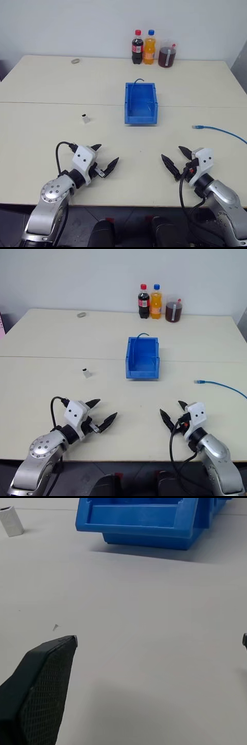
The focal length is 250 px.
If you measured straight from pixel <113, 535> to the white coupler near <10, 520> with a ruler, what would you get? Report lengths in millimetres. -> approximately 160 mm
If you measured straight from pixel <132, 551> to pixel <178, 703> with a ruler, what would you get? Report lengths in millimetres. -> approximately 172 mm
If you measured straight from pixel <201, 539> to pixel <199, 544> with a ruler, what would you get? Report lengths in millimetres. -> approximately 10 mm
If you measured straight from pixel <45, 654> to pixel <109, 529> with a ruler, what would you get? Report lengths in millimetres. -> approximately 181 mm
